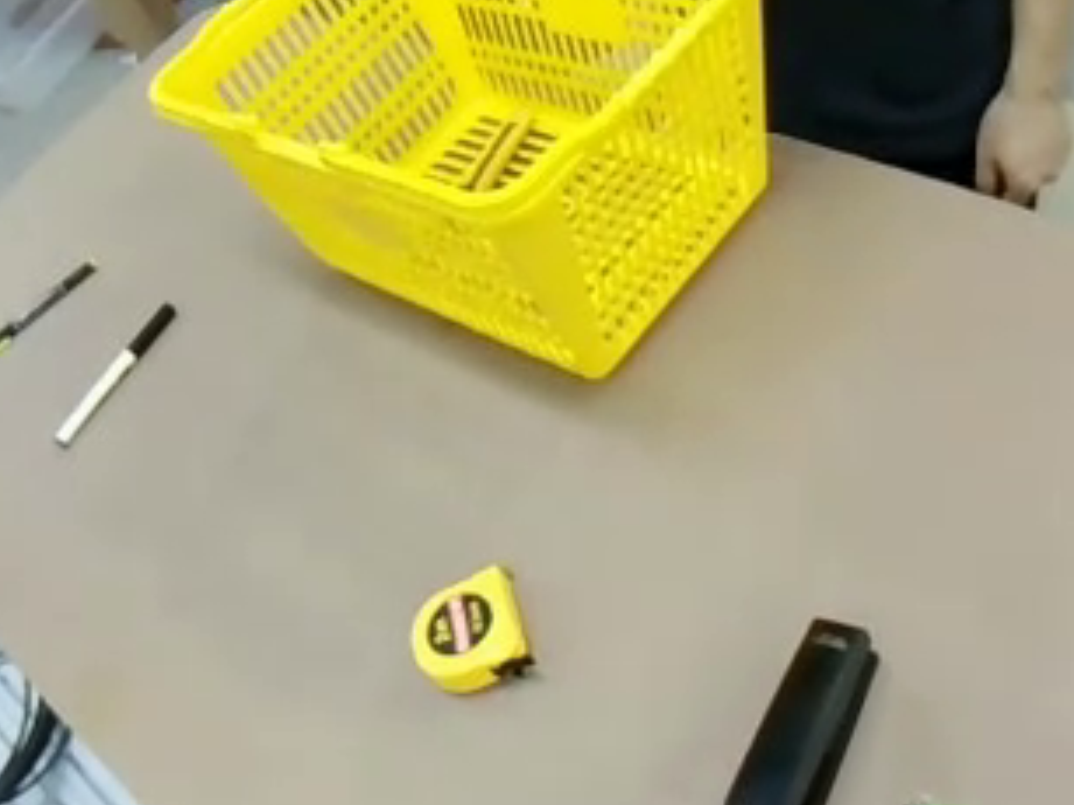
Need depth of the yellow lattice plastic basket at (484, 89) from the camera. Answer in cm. It's about 94.7 cm away.
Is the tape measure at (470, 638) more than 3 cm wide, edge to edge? Yep
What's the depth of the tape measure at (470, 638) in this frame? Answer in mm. The camera is 659 mm from the tape measure at (470, 638).
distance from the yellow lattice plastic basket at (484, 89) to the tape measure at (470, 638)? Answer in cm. About 47.1 cm.
